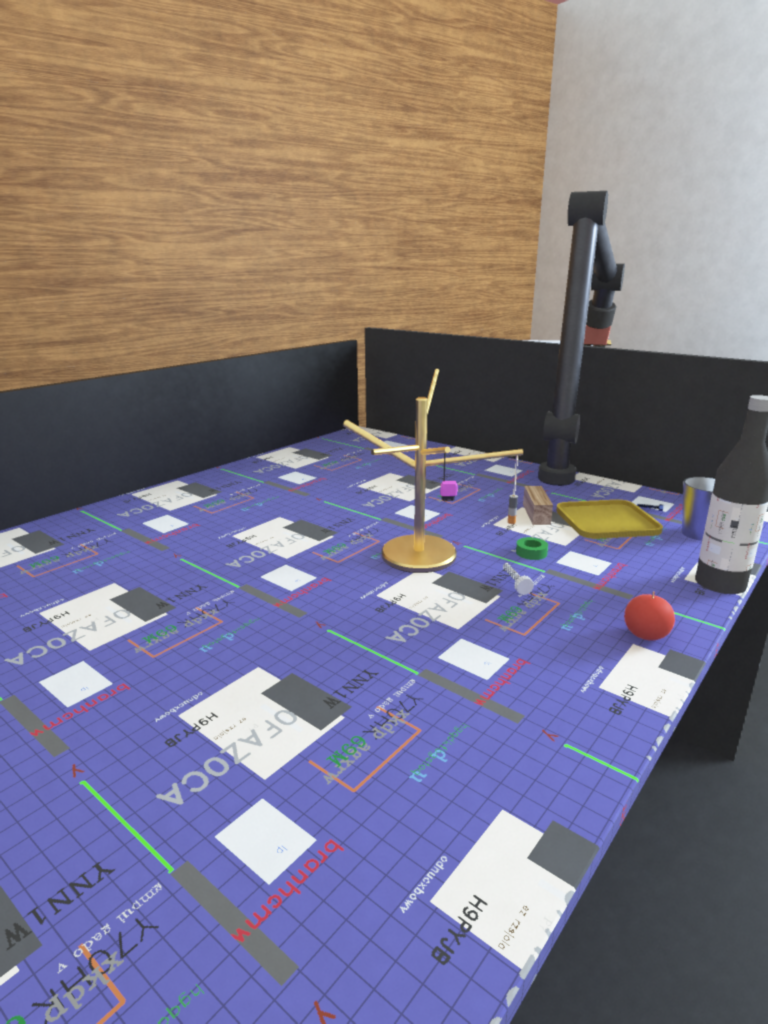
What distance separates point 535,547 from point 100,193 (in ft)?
8.236

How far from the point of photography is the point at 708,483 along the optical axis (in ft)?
3.901

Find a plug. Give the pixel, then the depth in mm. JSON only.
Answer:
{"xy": [448, 490], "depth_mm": 970}

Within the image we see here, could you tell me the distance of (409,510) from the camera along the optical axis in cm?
130.9

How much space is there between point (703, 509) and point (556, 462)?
0.370m

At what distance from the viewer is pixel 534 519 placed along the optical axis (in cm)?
123.3

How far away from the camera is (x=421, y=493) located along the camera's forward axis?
105.5 centimetres

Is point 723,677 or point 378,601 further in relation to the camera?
point 723,677

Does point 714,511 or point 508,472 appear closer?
point 714,511

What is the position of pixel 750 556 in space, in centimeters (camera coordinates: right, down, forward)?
(56.0, 6.8, 96.1)

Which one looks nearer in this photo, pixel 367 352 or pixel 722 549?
pixel 722 549

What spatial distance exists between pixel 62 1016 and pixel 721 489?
97.0 cm

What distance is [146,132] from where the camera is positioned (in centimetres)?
264.1

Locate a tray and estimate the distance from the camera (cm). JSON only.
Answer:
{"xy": [608, 519], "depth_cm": 125.3}

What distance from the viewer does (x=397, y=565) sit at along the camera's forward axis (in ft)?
3.465

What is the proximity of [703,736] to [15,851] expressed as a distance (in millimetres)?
1570

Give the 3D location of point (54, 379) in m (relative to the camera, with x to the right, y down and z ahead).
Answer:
(-1.430, -0.575, 2.729)

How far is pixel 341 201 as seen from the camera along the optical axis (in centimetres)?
322.8

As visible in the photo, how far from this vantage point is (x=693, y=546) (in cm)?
114.3
